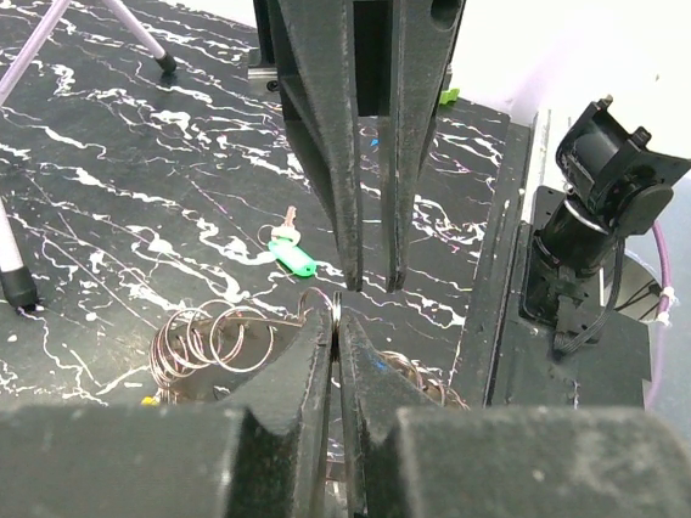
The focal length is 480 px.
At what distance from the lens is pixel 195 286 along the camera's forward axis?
1.213ft

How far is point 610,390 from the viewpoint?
375 millimetres

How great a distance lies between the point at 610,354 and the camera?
40.0 centimetres

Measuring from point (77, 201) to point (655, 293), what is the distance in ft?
1.781

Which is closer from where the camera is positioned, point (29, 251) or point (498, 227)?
point (29, 251)

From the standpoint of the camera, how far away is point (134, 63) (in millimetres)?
570

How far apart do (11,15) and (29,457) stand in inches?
29.94

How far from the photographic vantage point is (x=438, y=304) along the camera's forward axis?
1.321 feet

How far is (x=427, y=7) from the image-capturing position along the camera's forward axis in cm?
12.7

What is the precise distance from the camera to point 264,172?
0.477 m

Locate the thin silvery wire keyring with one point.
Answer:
(324,294)

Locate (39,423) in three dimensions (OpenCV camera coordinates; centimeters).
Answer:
(-2.1, 1.1, 3.2)

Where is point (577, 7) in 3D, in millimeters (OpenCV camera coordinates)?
(280, -303, 575)

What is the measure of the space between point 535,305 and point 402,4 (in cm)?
34.6

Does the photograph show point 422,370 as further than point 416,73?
Yes

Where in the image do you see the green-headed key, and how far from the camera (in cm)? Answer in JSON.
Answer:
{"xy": [291, 257], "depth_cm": 40.4}

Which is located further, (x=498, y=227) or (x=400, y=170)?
(x=498, y=227)

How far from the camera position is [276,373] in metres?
0.093
